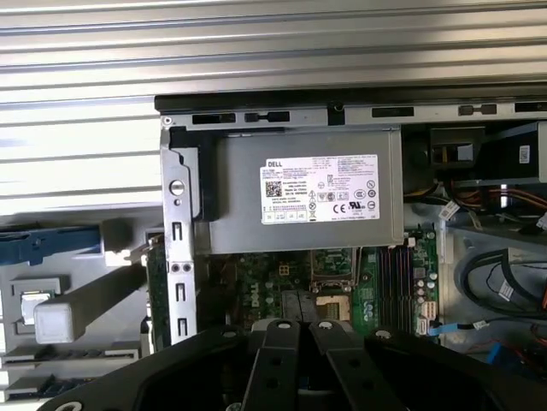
<question>How far away from the viewer does the ram at (155, 283) sit?</question>
<answer>~30.7 cm</answer>
<question>Which lies at the greater depth: the surface at (133, 346) or the surface at (515, 241)?</question>
<answer>The surface at (133, 346)</answer>
<question>In this picture, how far from the camera is the surface at (265, 271)?</question>
<answer>~37.0 cm</answer>
<question>Distance of the surface at (312, 32) from the lens?</question>
<answer>~36.7 cm</answer>
